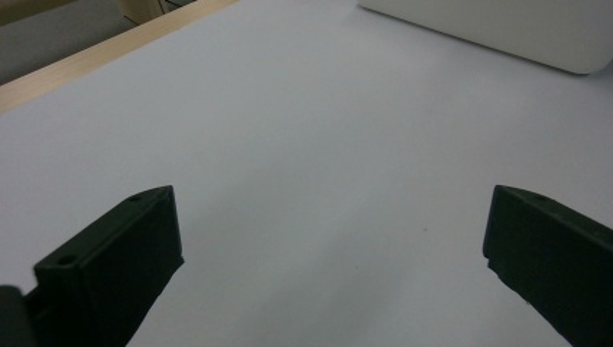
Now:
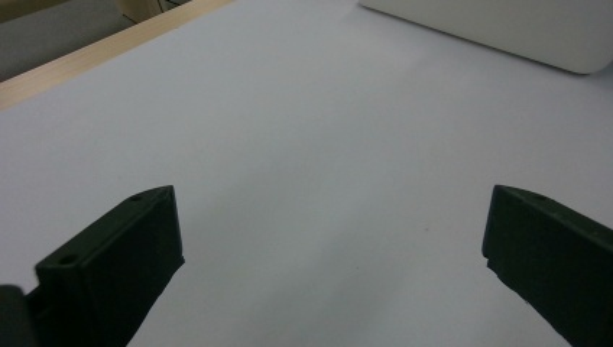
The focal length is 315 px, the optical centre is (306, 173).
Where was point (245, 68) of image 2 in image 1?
[245, 69]
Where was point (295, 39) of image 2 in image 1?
[295, 40]
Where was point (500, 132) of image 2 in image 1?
[501, 132]
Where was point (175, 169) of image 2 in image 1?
[175, 170]
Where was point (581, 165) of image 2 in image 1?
[582, 165]
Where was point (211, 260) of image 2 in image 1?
[211, 261]
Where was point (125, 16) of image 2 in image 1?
[126, 18]
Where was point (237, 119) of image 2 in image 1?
[238, 120]
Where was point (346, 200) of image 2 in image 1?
[346, 200]
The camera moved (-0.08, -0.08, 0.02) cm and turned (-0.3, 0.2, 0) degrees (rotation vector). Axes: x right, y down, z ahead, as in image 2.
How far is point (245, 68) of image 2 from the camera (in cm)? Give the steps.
In image 1: (245, 69)
Lens distortion: small
Without the rotation = (245, 69) rotated by (0.3, -0.2, 0) degrees = (244, 67)
Shift in x = 244 - 245 = -1 px, too small to triangulate
Depth by eye ~ 32.0 cm
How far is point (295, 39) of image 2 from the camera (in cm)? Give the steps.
In image 1: (295, 40)
Lens distortion: small
Without the rotation = (295, 40) rotated by (0.3, -0.2, 0) degrees = (294, 38)
Shift in x = 294 - 295 = -1 px, too small to triangulate
Depth by eye ~ 35.5 cm
